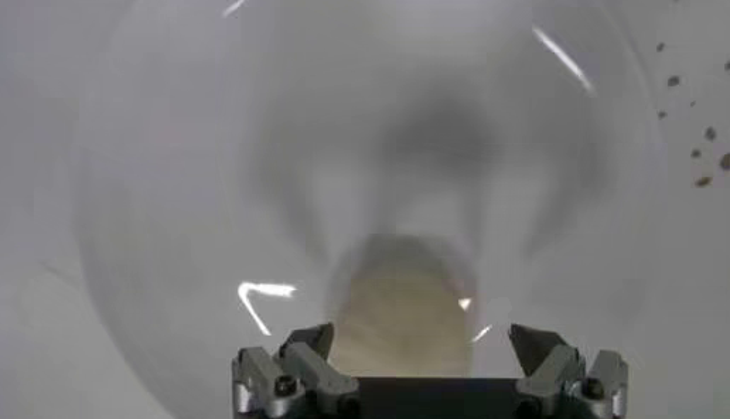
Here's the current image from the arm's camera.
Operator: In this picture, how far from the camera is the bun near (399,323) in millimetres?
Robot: 271 millimeters
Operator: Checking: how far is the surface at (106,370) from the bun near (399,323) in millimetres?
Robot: 170 millimeters
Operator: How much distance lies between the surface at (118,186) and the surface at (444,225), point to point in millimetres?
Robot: 179 millimeters
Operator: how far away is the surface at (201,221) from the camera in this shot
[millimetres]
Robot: 270 millimeters
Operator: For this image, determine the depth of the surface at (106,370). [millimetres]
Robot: 275 millimeters
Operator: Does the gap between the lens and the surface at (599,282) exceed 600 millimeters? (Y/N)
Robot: N
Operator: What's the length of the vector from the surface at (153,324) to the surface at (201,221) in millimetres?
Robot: 64 millimeters
